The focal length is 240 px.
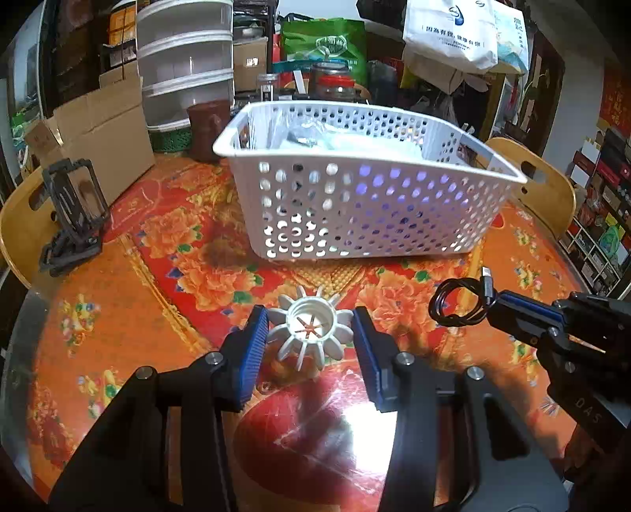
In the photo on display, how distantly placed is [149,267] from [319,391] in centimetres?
21.6

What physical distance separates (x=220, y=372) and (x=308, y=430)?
112 mm

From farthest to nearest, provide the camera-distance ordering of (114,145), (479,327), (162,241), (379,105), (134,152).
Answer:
(379,105)
(134,152)
(114,145)
(162,241)
(479,327)

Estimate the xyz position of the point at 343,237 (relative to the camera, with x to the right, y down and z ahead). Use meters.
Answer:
(0.029, -0.010, 0.208)

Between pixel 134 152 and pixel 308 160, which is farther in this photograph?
pixel 134 152

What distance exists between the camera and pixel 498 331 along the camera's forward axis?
186 mm

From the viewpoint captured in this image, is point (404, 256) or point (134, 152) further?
point (134, 152)

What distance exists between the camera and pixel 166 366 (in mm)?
156

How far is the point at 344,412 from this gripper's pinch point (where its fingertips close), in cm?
8.8

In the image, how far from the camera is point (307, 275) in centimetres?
23.5

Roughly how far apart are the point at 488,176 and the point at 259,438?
271mm

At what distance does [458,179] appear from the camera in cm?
16.3

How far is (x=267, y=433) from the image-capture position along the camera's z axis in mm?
130

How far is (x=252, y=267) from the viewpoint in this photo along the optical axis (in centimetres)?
23.8

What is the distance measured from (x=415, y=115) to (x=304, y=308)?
0.341 m

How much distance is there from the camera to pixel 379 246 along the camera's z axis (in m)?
0.226

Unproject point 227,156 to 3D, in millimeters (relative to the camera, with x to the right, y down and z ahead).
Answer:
(-53, -60, 143)

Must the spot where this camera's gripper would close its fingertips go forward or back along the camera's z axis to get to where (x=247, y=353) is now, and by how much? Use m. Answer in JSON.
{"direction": "back", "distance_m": 0.052}

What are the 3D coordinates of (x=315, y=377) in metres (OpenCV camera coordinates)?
(0.005, 0.097, 0.164)

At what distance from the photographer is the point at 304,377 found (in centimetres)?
16.4

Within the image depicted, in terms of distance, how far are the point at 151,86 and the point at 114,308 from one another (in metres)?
0.458

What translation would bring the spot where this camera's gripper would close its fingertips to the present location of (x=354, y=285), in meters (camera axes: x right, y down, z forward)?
(0.044, 0.001, 0.098)

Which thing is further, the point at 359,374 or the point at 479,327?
the point at 479,327

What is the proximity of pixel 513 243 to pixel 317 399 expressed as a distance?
37.2 cm

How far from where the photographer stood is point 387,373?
0.225 feet

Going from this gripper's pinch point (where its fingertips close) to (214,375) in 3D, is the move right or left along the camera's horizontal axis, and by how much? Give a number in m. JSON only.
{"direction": "left", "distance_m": 0.030}

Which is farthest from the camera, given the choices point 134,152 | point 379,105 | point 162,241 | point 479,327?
point 379,105
